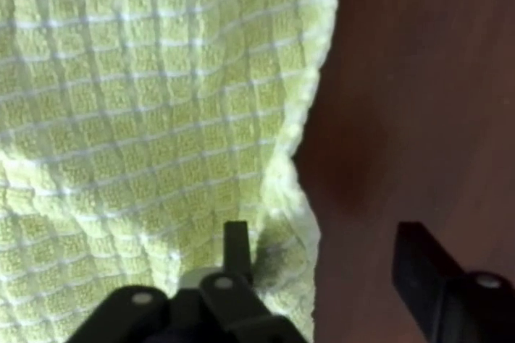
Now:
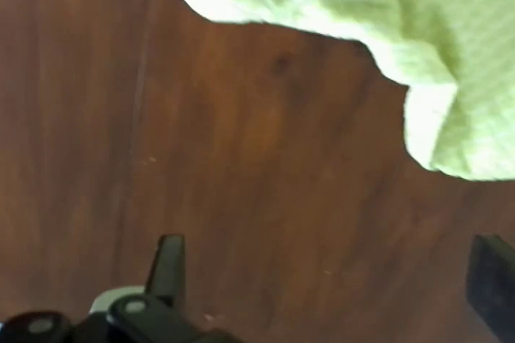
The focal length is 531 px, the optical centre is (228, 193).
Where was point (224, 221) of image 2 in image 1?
out of view
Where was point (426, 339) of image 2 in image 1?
out of view
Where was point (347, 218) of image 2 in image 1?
out of view
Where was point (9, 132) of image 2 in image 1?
out of view
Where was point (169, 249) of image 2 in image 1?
on the gripper
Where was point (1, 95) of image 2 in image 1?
out of view
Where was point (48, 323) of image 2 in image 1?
on the gripper
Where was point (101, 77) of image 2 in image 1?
out of view
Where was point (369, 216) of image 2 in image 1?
out of view
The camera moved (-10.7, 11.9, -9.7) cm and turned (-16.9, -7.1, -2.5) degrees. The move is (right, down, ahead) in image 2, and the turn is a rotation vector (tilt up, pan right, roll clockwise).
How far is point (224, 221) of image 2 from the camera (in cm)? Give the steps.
In image 1: out of view, so can't triangulate
Depth by eye ≈ 44.5 cm
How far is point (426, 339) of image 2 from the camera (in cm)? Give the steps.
In image 1: out of view, so can't triangulate
Depth by eye ≈ 51.5 cm
